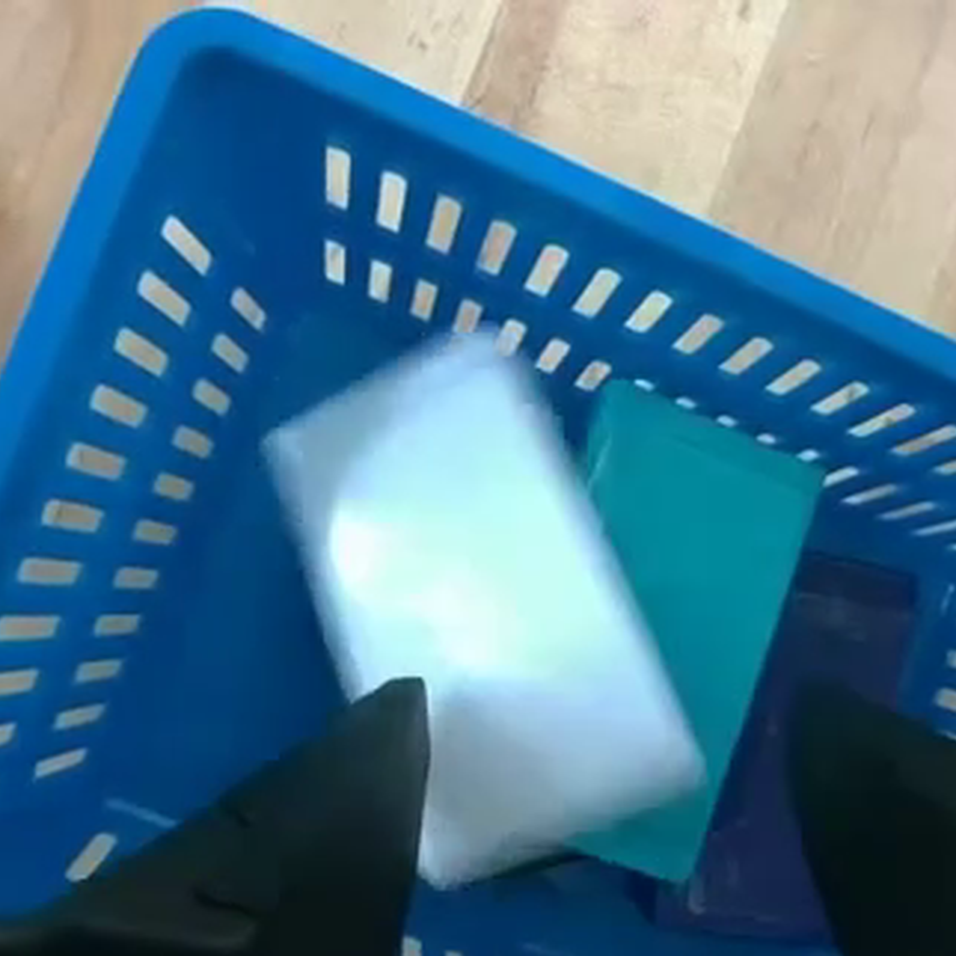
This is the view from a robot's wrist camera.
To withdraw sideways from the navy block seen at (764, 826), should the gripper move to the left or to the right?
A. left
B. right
A. left
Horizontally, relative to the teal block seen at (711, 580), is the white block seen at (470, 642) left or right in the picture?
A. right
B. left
B. left
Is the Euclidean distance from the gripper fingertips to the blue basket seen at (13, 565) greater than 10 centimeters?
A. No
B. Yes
A. No
